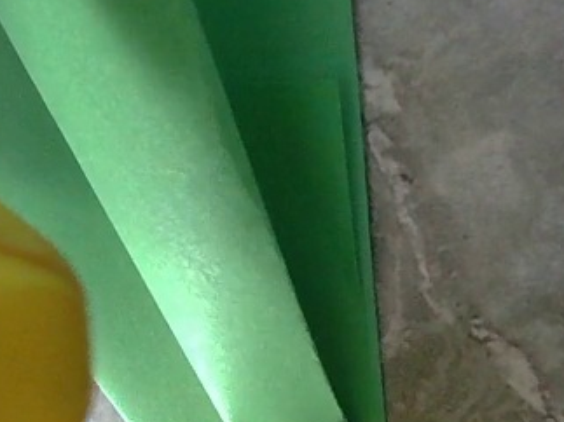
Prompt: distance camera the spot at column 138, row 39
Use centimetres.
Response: Approximately 8.4 cm.

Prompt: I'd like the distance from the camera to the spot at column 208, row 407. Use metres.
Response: Looks like 0.095 m.

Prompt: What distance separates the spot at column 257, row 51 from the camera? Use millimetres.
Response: I'd estimate 78 mm.

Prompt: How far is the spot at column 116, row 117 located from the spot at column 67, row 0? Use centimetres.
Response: Estimated: 1.7 cm.

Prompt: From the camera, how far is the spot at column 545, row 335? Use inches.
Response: I'd say 2.7 in.

